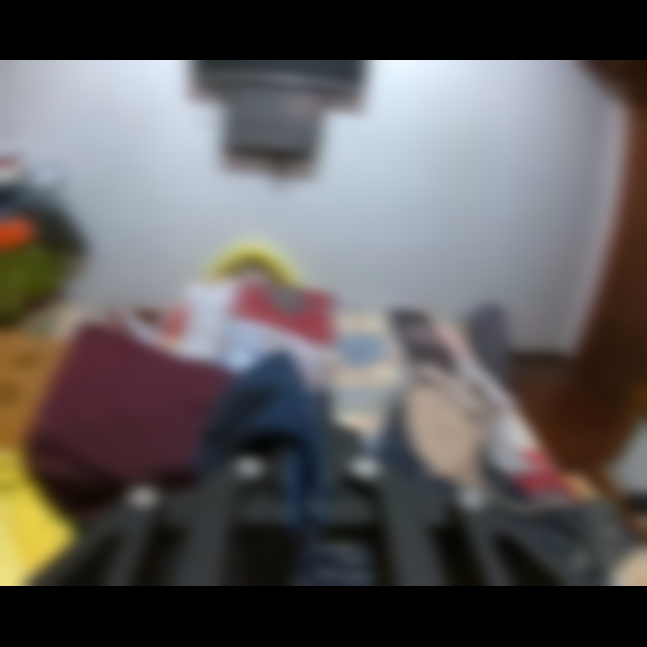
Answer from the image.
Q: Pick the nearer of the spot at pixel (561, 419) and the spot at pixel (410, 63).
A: spot at pixel (410, 63)
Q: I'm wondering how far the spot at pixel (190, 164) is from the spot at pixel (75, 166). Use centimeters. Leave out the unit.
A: 61.2
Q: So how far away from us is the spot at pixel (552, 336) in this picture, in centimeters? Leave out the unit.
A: 192.0
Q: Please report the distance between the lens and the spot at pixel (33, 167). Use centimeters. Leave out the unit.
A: 102.7
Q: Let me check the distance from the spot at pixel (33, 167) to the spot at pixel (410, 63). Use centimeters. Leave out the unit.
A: 180.5
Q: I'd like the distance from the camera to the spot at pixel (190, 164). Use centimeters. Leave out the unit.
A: 127.9
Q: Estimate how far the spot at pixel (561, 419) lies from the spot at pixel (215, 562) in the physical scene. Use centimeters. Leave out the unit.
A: 197.0
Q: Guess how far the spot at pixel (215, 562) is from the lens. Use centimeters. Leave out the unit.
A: 4.6
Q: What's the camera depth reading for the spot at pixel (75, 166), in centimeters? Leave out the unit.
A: 117.5
